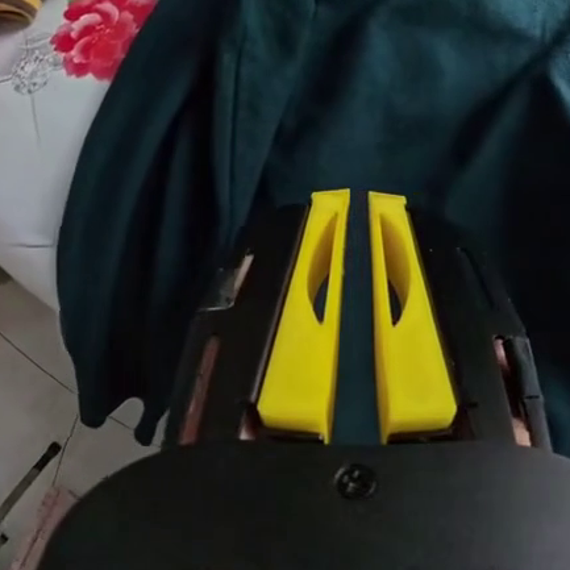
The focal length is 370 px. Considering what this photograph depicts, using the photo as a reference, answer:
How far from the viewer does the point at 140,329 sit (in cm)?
23.3

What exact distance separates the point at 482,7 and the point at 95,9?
1.007 ft

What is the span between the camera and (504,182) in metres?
0.226

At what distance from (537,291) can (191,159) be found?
25.7 cm

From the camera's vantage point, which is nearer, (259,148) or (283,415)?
(283,415)

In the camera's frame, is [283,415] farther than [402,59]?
No

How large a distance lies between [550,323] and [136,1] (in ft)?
1.320

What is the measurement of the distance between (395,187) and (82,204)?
0.658 ft

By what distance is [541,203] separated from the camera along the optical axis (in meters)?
0.221

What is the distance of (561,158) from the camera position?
206 millimetres

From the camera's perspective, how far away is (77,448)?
1141 millimetres

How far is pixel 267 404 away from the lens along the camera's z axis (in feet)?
0.234

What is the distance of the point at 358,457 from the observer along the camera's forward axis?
0.057 meters

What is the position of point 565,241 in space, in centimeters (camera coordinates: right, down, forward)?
(20.2, -2.2, 21.8)

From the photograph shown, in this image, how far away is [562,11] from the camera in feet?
0.681

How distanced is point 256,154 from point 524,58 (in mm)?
226

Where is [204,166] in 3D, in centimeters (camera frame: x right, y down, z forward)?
(-4.8, -6.6, 20.5)

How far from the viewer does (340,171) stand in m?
0.219

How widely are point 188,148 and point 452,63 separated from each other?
193 millimetres

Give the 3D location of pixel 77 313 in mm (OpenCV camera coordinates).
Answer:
(-136, 24, 229)

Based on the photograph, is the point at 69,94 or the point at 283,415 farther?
the point at 69,94
